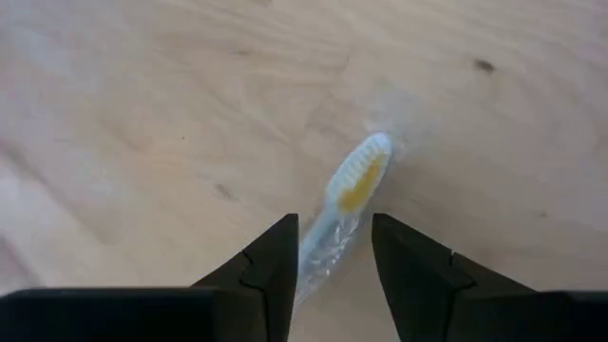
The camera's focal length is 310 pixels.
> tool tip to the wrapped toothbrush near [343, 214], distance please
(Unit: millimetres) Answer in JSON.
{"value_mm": 14}
